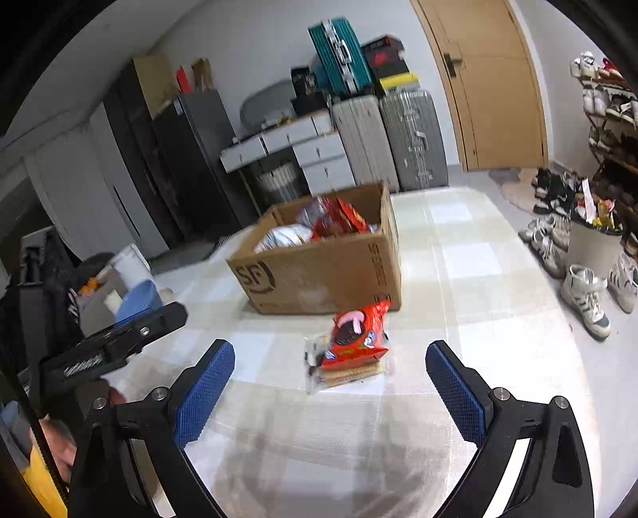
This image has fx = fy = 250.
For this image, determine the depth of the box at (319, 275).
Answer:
Roughly 29.5 cm from the viewpoint.
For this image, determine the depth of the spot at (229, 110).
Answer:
Roughly 206.6 cm from the viewpoint.
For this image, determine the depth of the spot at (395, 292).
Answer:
Roughly 28.4 cm from the viewpoint.
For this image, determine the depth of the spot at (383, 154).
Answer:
Roughly 165.8 cm from the viewpoint.
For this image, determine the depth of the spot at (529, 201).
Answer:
Roughly 124.6 cm from the viewpoint.
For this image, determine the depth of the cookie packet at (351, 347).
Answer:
Roughly 22.7 cm from the viewpoint.
